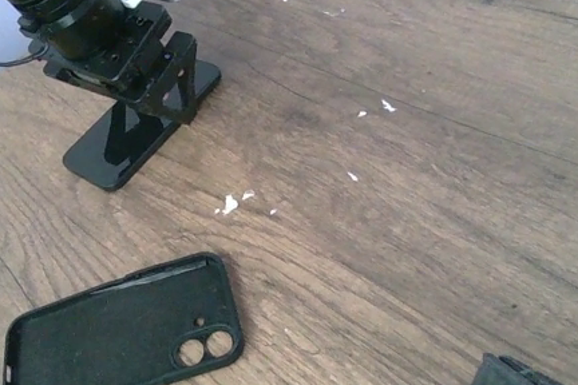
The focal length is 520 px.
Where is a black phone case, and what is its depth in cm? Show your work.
Location: (98, 346)
Opposite edges: (3, 376), (233, 302)
Size in pixels = sqrt((233 - 3)^2 + (376 - 302)^2) = 242 px
Real size ≈ 15.3 cm
Distance = focal length * real size / size in pixels = 520 * 15.3 / 242 = 32.9 cm
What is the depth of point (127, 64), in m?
0.341
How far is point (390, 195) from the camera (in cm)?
34.1
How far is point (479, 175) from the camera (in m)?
0.332
